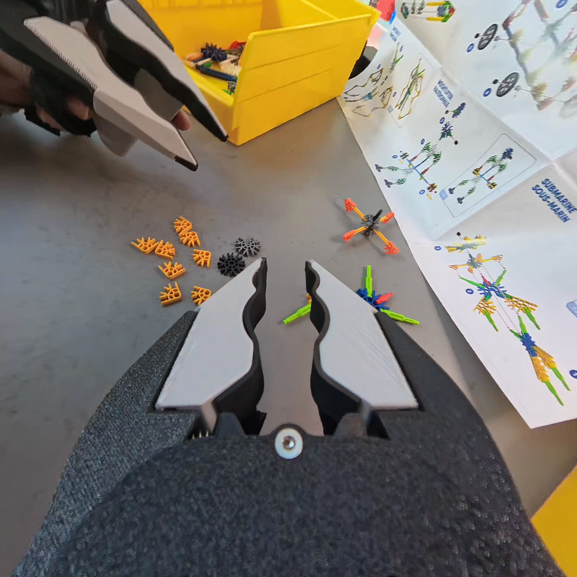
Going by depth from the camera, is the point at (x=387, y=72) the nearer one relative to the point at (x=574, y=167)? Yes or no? no
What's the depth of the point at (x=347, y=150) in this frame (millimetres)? 340
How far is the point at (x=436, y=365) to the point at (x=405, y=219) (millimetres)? 260
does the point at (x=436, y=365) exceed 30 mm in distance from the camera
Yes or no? yes
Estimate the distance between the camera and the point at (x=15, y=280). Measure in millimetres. 164
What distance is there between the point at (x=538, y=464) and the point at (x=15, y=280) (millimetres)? 396
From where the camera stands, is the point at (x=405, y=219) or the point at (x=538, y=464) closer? point at (x=538, y=464)
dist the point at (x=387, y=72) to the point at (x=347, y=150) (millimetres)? 181
